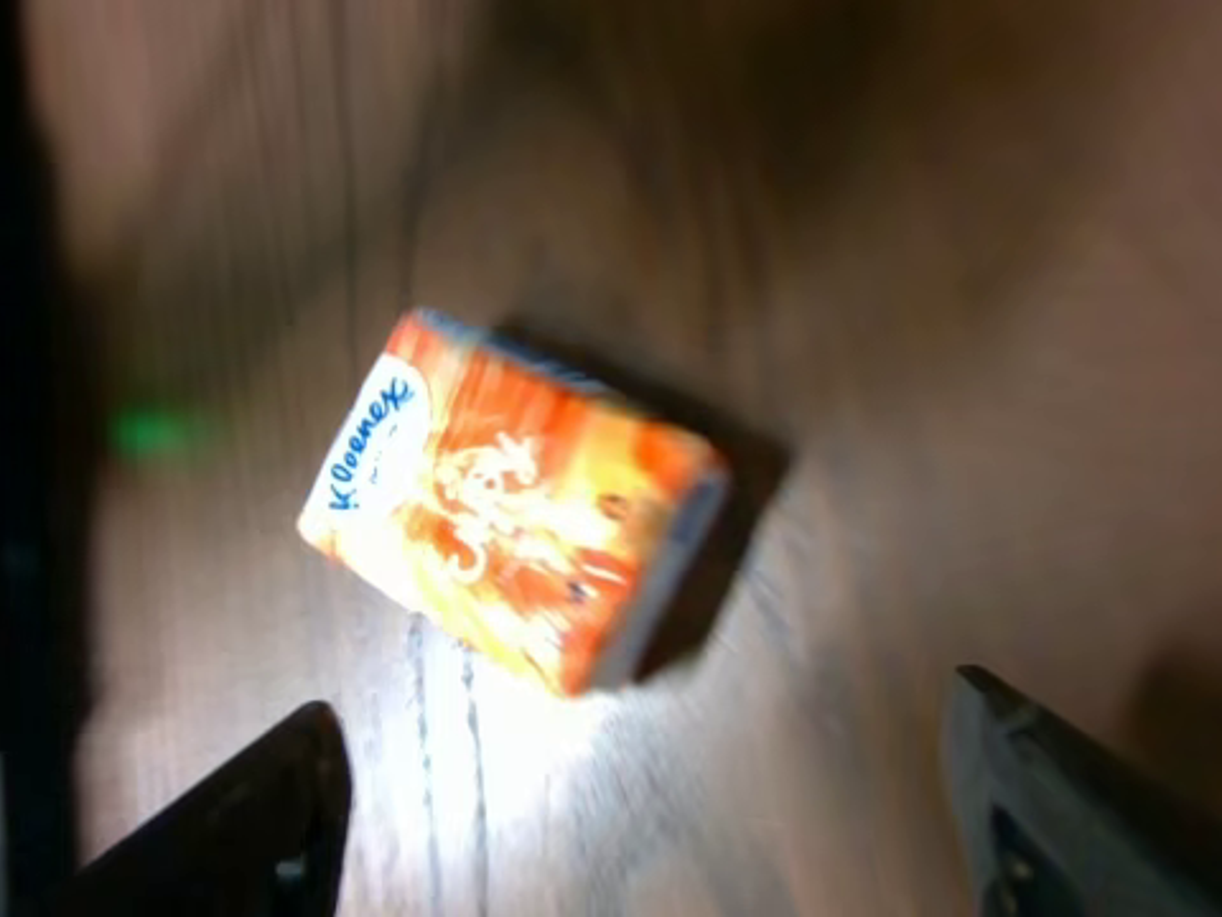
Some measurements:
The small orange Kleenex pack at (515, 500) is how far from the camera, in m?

0.153 m

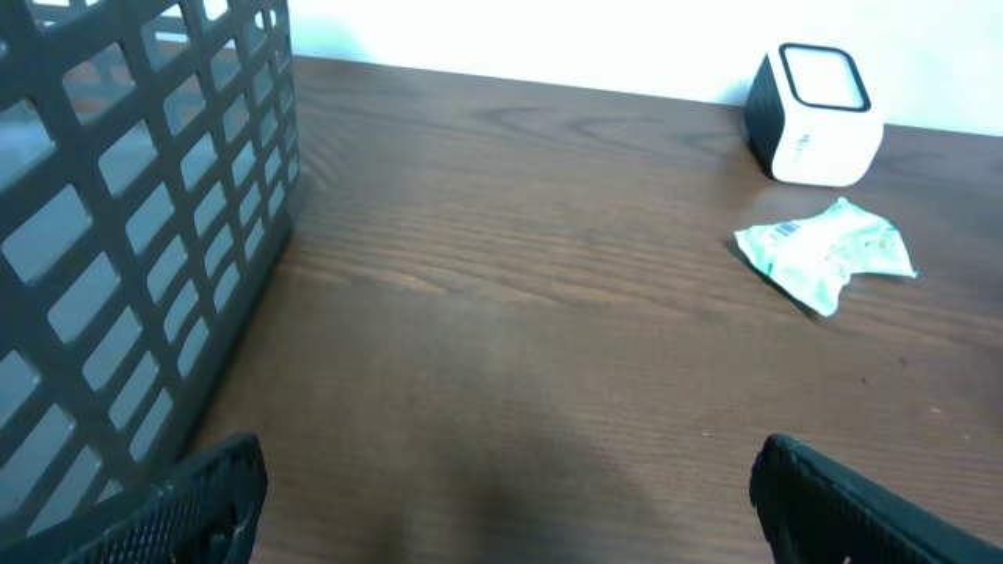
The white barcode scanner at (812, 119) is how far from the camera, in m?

0.417 m

